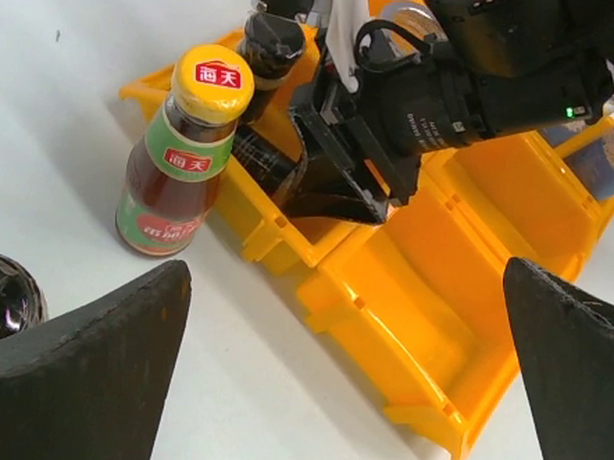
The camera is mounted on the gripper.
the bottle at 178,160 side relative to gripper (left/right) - left
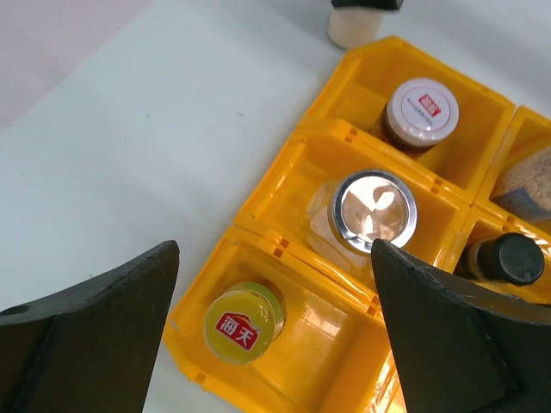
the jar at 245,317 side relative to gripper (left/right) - left
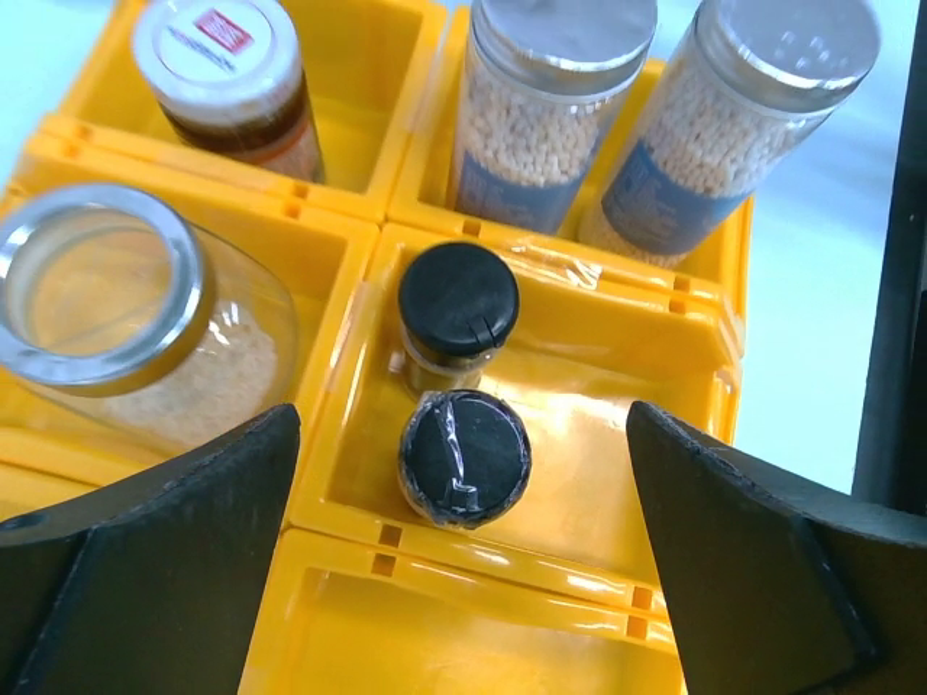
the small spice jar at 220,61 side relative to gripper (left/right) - left
